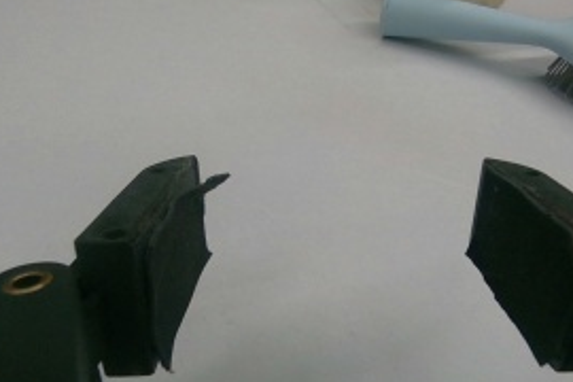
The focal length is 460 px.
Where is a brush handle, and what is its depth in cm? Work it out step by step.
Location: (421, 13)
Opposite edges: (383, 11), (555, 23)
Size in pixels = sqrt((555 - 383)**2 + (23 - 11)**2) = 172 px
Actual size ~ 10.1 cm
Distance = focal length * actual size / size in pixels = 460 * 10.1 / 172 = 27.0 cm
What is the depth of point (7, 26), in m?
0.267
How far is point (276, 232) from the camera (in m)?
0.177
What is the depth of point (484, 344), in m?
0.151
